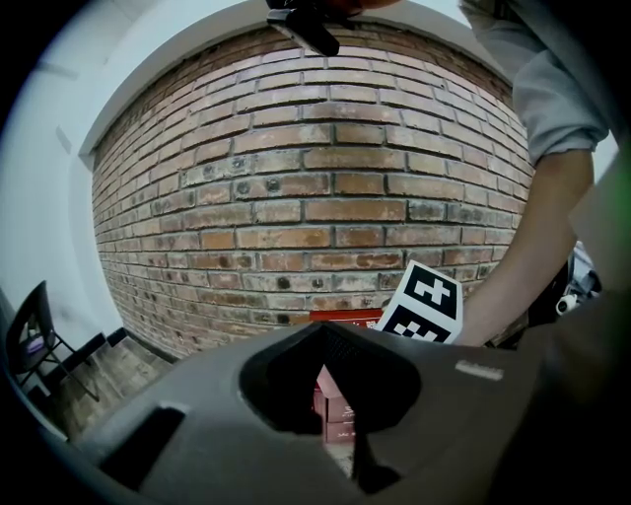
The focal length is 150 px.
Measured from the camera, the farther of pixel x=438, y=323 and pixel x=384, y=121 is pixel x=384, y=121.
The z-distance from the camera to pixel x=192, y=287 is 40 cm.
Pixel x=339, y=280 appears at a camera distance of 36 cm.
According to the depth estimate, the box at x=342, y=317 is 34 cm from the camera.
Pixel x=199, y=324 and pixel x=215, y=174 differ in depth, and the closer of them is pixel x=215, y=174.
